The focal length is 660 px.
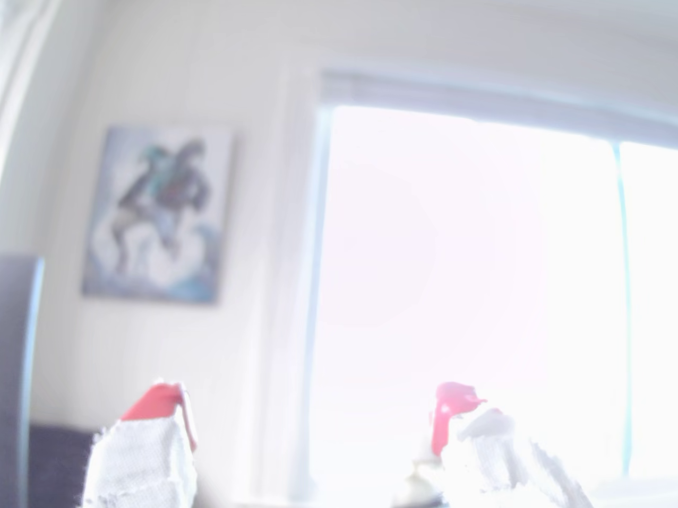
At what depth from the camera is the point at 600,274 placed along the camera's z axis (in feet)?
6.17

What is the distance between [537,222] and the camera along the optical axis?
1921mm

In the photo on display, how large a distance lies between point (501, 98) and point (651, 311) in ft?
2.75

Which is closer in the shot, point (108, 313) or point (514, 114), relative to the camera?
point (108, 313)

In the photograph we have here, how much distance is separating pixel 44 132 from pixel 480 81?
1.37 m

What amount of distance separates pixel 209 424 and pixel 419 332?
2.049ft

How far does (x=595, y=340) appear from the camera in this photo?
5.954ft

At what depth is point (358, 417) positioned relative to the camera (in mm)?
1709

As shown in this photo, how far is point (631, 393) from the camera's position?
1.75m

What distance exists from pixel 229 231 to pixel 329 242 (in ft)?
0.93

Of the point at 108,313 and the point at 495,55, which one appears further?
the point at 495,55

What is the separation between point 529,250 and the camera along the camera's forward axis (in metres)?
1.89

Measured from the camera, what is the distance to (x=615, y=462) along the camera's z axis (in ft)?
5.56

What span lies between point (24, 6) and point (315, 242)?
1.21 meters

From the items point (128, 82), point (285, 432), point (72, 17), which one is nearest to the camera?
point (285, 432)

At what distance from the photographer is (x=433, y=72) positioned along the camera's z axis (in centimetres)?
201.6

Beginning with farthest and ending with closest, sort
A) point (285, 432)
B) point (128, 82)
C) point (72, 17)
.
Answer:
point (128, 82)
point (72, 17)
point (285, 432)

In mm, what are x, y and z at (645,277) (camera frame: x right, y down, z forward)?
(966, 70, 1883)

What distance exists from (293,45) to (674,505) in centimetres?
190.5

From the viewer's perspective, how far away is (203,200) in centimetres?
181.6

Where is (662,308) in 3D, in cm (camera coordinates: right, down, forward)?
(101.6, 17.1, 185.1)

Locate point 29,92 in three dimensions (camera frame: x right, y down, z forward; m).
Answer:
(-0.864, -0.451, 1.567)
